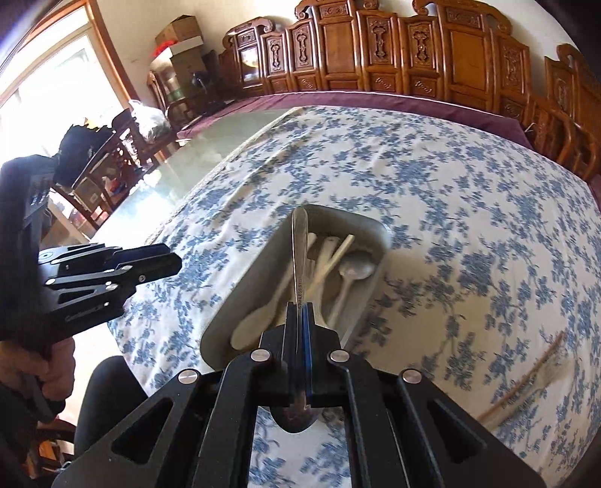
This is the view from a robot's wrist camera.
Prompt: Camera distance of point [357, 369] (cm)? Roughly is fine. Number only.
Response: 7

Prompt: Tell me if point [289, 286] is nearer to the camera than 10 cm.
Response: Nope

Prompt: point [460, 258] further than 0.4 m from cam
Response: Nope

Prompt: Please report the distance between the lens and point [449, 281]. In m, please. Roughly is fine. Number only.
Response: 0.22

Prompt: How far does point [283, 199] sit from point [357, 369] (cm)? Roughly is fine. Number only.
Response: 33

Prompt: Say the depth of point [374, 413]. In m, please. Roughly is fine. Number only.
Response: 0.05

